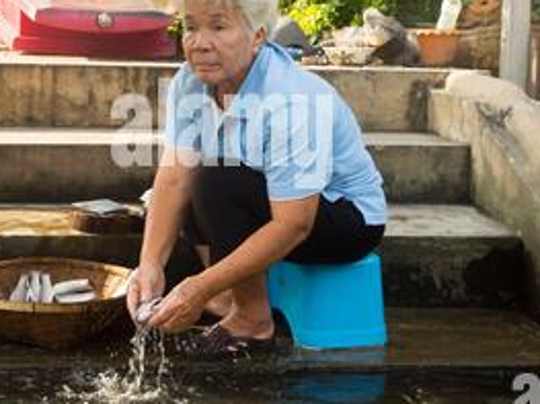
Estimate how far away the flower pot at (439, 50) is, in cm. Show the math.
Edge pixels: (414, 38), (459, 38)
True size ≈ 24.4 cm
Apparent size = 459 − 414 = 45 px
Focal length ≈ 1120 px
Depth = focal length × true size / apparent size = 1120 × 24.4 / 45 = 607.3 cm
